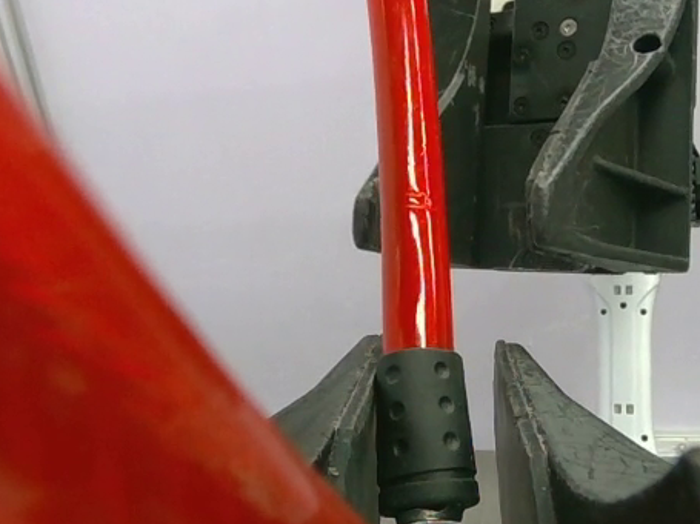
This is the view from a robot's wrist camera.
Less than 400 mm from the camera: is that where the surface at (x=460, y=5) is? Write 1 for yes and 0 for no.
1
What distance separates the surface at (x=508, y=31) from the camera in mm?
about 229 mm
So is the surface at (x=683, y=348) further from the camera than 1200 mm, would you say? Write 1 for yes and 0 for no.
0
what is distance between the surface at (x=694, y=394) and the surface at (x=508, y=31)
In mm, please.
about 730 mm
